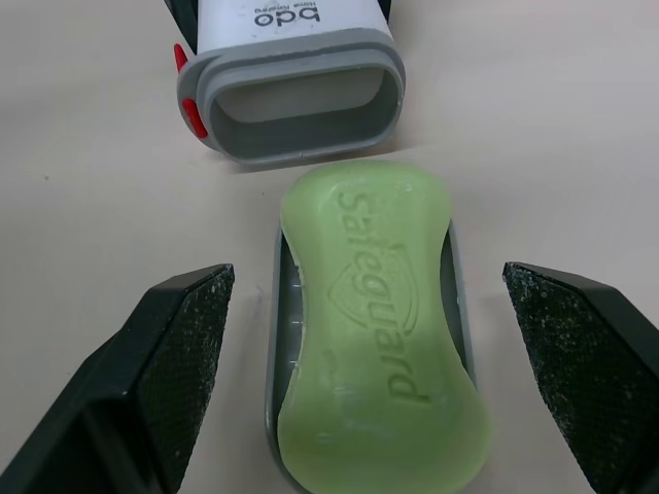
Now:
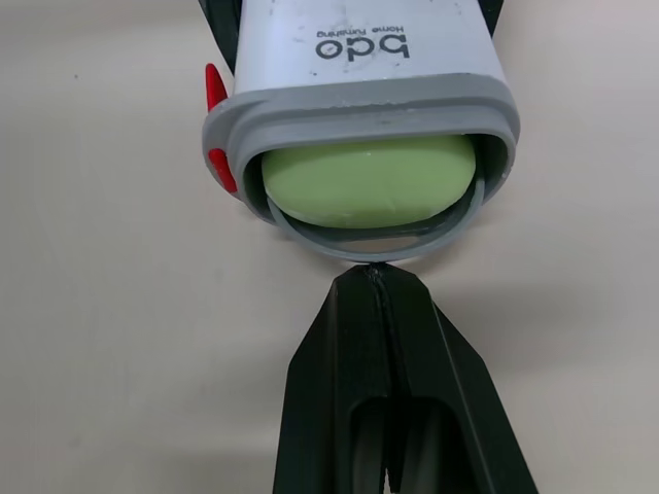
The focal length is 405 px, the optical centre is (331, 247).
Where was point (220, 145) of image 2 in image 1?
moved
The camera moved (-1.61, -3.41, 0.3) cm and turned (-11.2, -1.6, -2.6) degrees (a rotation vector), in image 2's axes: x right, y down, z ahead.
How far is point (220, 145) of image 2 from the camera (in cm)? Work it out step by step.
Match in image 1: it moved, so can't triangulate
Depth ~ 8.6 cm
